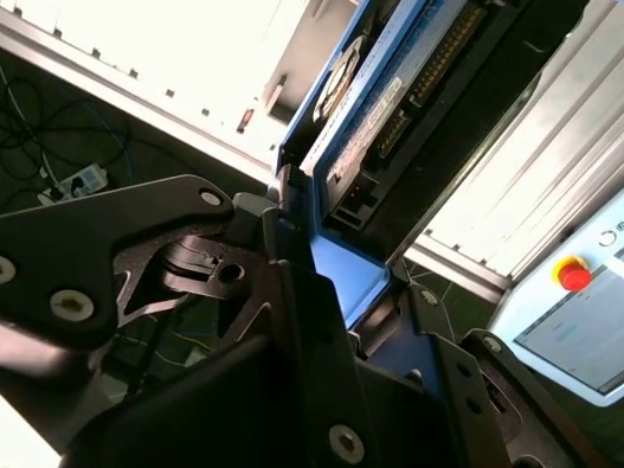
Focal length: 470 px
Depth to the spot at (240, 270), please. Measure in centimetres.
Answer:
Approx. 11.4 cm
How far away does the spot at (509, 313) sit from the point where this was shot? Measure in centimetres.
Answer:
Approx. 55.1 cm
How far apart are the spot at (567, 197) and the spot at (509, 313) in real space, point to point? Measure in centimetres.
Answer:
Approx. 14.3 cm
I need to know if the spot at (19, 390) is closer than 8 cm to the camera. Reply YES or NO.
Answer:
YES
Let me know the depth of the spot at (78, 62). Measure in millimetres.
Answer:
Approx. 451 mm
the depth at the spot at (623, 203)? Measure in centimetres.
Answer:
Approx. 48.3 cm
